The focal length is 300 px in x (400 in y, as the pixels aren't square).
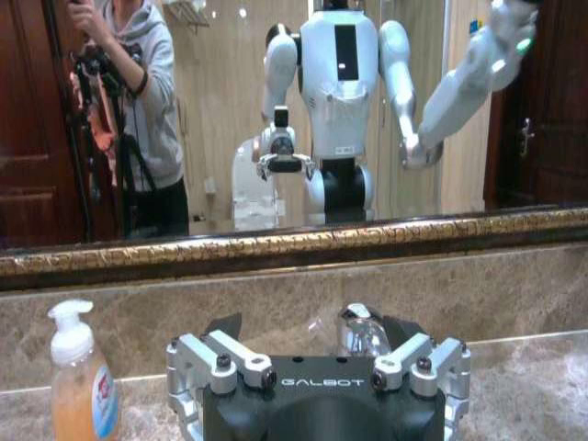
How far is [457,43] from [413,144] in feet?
4.460

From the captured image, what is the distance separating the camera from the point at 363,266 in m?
0.323

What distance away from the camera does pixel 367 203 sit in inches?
27.90

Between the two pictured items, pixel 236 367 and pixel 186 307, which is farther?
pixel 186 307

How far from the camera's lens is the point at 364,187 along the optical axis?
2.380 feet

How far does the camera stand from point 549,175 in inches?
48.07

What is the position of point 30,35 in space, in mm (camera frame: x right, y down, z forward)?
(-1138, -595, 1293)

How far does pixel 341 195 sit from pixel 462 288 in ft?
1.337

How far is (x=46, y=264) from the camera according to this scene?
320 mm

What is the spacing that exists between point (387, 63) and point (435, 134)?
0.218 meters

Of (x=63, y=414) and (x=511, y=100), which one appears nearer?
(x=63, y=414)

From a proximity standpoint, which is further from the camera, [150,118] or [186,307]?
[150,118]

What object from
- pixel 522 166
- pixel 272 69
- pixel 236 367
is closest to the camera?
pixel 236 367

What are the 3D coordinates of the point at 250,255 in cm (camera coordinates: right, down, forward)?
(-5.1, 2.8, 32.6)

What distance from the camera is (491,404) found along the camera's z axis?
28.2 cm

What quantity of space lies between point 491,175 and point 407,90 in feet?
3.372

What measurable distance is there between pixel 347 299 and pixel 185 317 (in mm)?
184

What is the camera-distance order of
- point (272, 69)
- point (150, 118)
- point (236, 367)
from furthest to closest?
point (150, 118) > point (272, 69) > point (236, 367)

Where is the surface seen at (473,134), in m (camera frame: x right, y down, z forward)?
(0.912, -0.337, 1.552)

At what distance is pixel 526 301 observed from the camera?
0.330m

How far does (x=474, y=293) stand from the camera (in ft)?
1.076

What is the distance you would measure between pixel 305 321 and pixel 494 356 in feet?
0.679

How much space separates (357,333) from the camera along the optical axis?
0.853 ft
